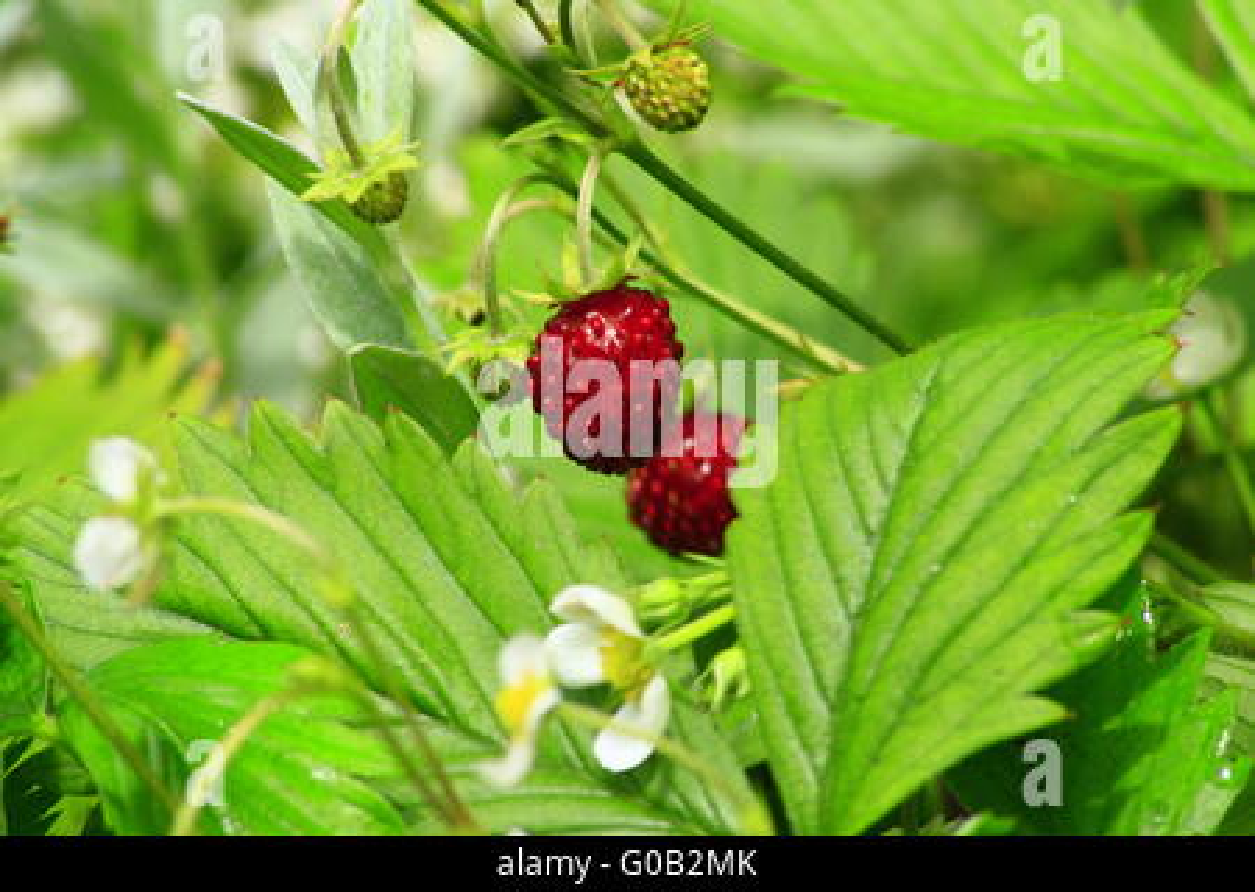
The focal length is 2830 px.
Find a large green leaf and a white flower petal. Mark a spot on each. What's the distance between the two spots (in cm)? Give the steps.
Large green leaf: pixel (405, 583), depth ≈ 20.7 cm
White flower petal: pixel (642, 728), depth ≈ 19.4 cm
Gap in the image plane ≈ 2.0 cm
Depth gap = 20.7 - 19.4 = 1.3 cm
Straight-line distance = √(gap in the image plane² + depth gap²) = √(2.0² + 1.3²) = 2.4 cm
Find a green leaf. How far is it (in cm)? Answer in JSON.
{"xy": [941, 553], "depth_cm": 19.5}
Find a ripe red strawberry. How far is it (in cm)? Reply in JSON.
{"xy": [620, 397], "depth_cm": 23.5}
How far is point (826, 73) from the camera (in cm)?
27.4
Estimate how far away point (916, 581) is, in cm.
19.4
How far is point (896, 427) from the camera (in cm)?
20.3
